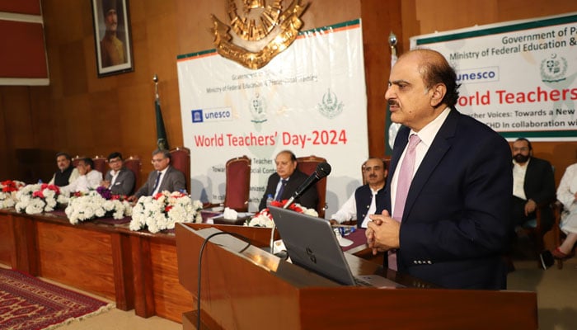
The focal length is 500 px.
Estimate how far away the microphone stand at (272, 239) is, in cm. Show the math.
Edge pixels: (292, 196), (286, 256)
True span parallel to the image plane ~ 19.6 cm
Apparent span = sqrt((292 - 286)**2 + (256 - 196)**2) = 60 px
Depth = focal length * true span / apparent span = 500 * 19.6 / 60 = 163.3 cm
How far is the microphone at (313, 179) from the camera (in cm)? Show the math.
Edge pixels: (327, 162), (269, 243)
True span parallel to the image plane ~ 29.8 cm
Apparent span = sqrt((327 - 269)**2 + (243 - 162)**2) = 100 px
Depth = focal length * true span / apparent span = 500 * 29.8 / 100 = 149.0 cm
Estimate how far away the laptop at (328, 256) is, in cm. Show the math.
Edge pixels: (274, 226), (402, 285)
True span parallel to the image plane ~ 33.1 cm
Apparent span = sqrt((402 - 274)**2 + (285 - 226)**2) = 141 px
Depth = focal length * true span / apparent span = 500 * 33.1 / 141 = 117.4 cm
